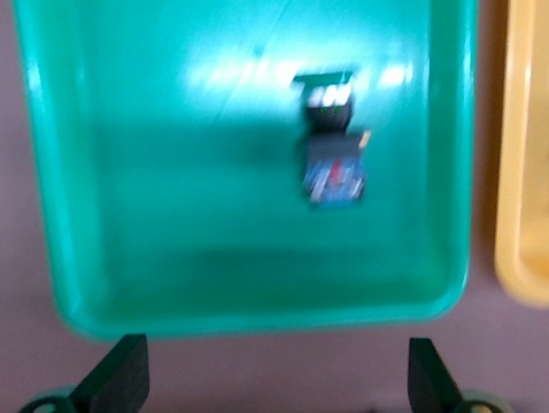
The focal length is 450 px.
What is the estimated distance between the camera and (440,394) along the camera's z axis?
4.46 inches

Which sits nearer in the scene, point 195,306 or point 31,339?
point 195,306

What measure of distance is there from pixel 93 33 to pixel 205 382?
0.777ft

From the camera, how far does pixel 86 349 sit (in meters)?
0.313

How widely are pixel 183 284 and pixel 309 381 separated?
11.2 centimetres

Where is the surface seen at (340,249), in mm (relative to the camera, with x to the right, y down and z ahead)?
(44, 28, 296)

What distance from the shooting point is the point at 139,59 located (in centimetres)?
27.1

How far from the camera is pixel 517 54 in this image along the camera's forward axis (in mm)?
243

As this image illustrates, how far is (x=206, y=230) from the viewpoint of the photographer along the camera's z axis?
0.294 metres

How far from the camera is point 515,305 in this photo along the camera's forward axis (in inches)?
12.02

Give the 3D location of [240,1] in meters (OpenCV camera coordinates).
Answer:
(-0.020, -0.122, 0.262)

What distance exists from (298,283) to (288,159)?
0.270ft

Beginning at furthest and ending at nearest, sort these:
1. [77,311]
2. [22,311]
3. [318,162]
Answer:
[22,311], [77,311], [318,162]

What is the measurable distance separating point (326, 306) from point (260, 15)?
18.4 cm

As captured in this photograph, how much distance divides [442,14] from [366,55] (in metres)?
0.051

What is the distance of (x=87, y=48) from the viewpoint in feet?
0.885

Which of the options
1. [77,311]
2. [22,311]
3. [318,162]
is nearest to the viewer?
[318,162]

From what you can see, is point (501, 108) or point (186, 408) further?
point (186, 408)

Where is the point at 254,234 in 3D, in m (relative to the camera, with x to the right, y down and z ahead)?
(-0.013, 0.018, 0.295)

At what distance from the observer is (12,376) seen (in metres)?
0.317

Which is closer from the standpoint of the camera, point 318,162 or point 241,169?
point 318,162

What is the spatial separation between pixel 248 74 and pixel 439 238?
0.531 ft

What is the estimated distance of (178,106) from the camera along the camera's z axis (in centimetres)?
27.7
